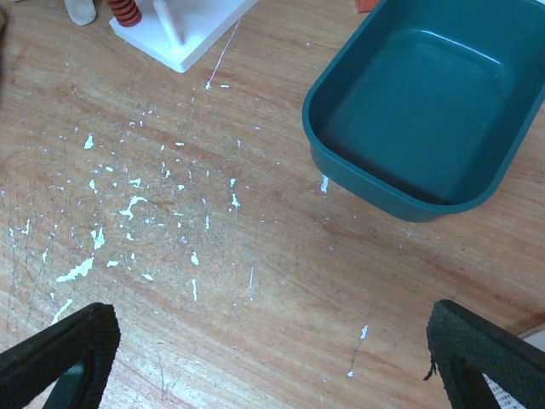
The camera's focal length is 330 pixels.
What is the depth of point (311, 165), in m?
0.329
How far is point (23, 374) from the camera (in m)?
0.062
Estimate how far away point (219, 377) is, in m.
0.266
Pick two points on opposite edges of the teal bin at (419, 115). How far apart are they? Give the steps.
Real size: about 18.6 cm
Edge pixels: (302, 110), (537, 110)
Size in pixels = 537 - 302 = 235 px
